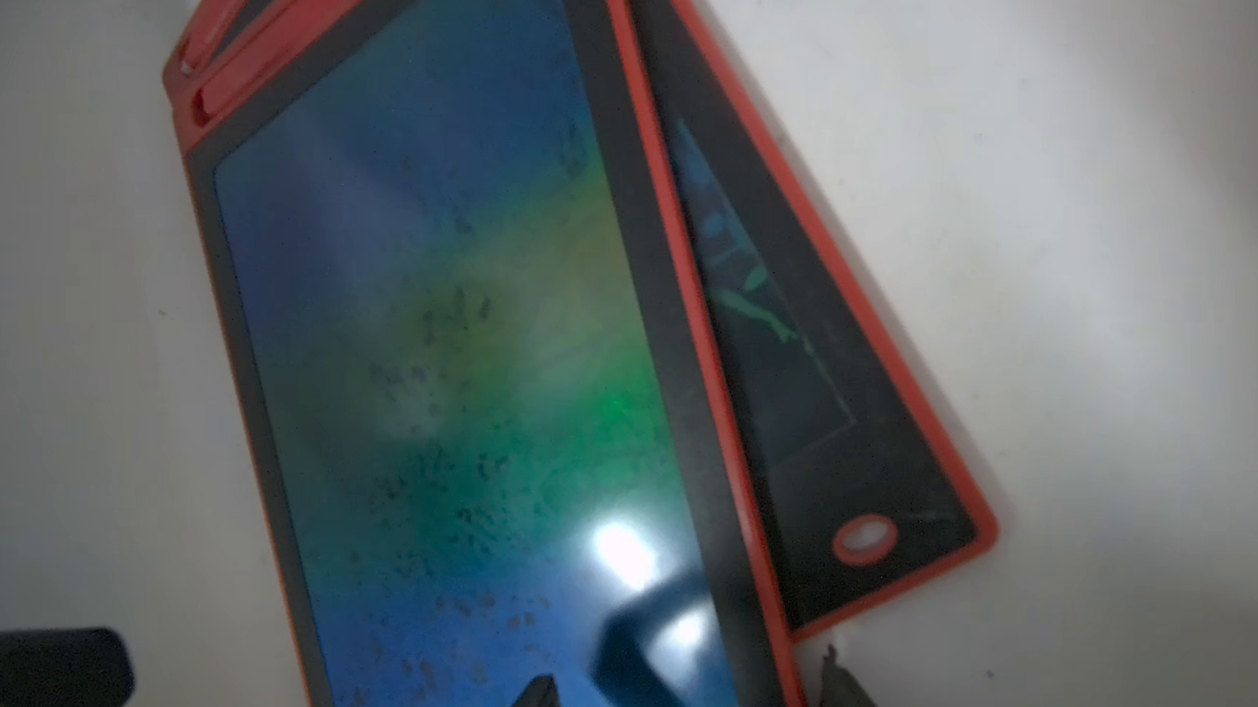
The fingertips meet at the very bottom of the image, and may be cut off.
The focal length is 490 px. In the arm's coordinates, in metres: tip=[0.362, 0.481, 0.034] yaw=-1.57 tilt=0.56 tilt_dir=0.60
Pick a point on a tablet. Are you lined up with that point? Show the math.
Tablet: at (506, 478)
Going straight down, the gripper lands at: (692, 690)
Gap right in the image ≈ -0.046 m
Gap up in the image ≈ 0.038 m
Image right, in the arm's axes = (cos(yaw), sin(yaw)) = (cos(-1.57), sin(-1.57)) = (0.001, -1.000)
Image up, in the arm's axes = (-sin(yaw), cos(yaw)) = (1.000, 0.001)
Move = gap right × image right + gap up × image up = -0.046 × (0.001, -1.000) + 0.038 × (1.000, 0.001) = (0.038, 0.046) m
Goal = tip + move = (0.362, 0.481) + (0.038, 0.046) = (0.400, 0.527) m
Length of the move = √(0.038² + 0.046²) = 0.060 m
Lined up (within 0.02 m)? 0.060 ≥ 0.02, so no
